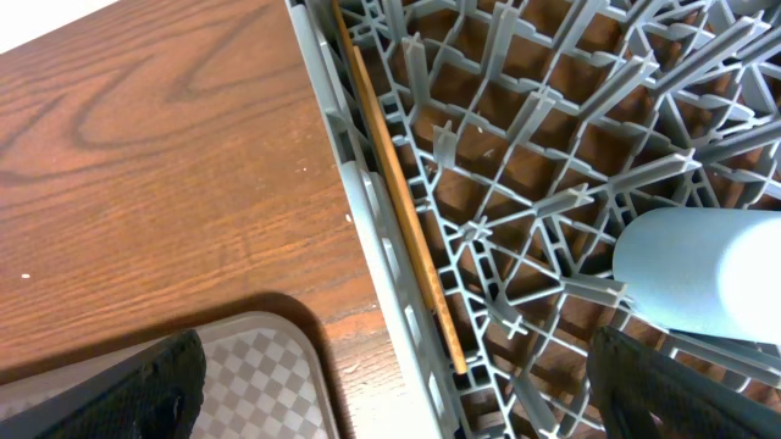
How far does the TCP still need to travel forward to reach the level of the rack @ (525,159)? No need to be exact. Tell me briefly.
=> Around 210 millimeters forward.
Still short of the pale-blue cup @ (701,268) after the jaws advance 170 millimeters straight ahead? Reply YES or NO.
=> NO.
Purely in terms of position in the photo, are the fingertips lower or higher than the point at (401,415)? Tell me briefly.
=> The fingertips are higher in the photo.
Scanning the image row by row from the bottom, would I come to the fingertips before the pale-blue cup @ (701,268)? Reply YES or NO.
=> YES.
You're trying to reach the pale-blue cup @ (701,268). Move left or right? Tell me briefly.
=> Right, as far as I can tell.
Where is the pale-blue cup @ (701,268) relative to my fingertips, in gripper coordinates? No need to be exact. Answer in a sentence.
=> You'd move 145 millimeters right, 26 millimeters down and 84 millimeters forward.
